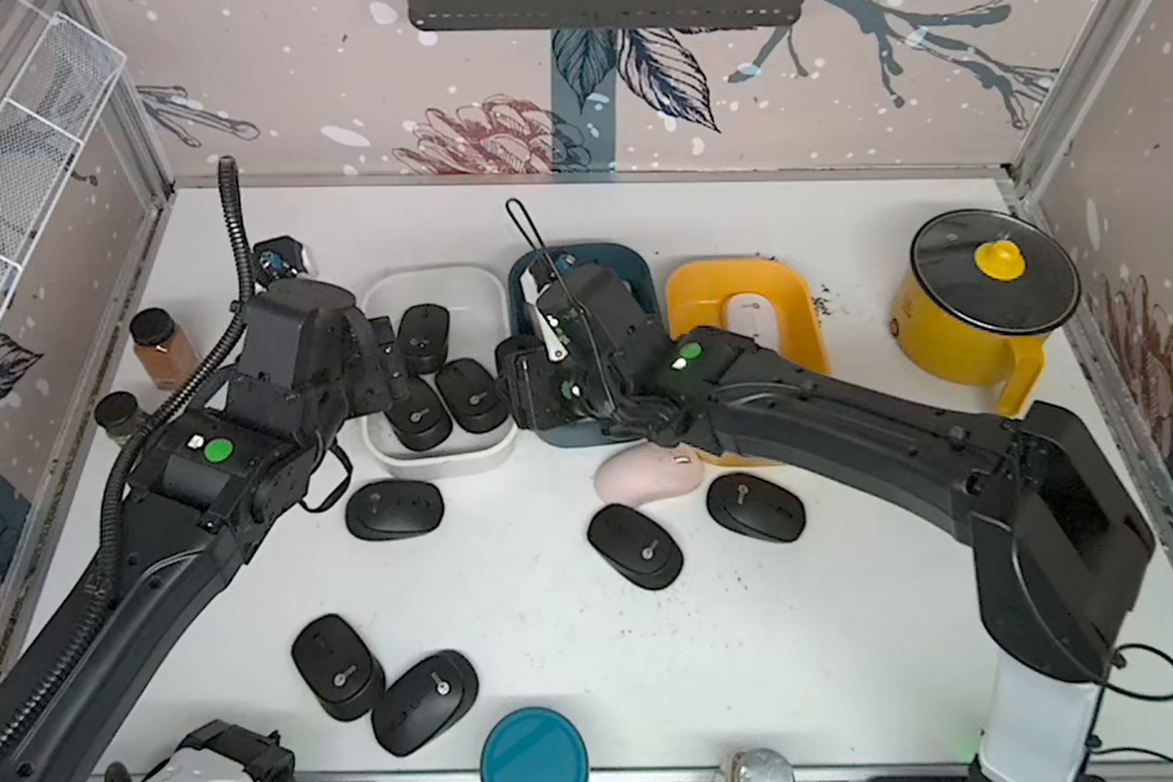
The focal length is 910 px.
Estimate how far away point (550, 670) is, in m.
0.83
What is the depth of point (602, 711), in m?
0.81
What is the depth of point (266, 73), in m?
1.16
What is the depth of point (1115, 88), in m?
1.11
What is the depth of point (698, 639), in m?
0.85
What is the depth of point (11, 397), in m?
0.97
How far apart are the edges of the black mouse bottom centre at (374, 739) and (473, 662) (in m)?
0.10
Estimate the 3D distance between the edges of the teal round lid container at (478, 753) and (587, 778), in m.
0.09
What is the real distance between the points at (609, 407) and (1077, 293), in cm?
57.1
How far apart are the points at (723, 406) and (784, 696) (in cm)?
39.4
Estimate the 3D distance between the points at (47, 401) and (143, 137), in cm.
37.1
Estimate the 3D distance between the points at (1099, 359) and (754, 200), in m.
0.46
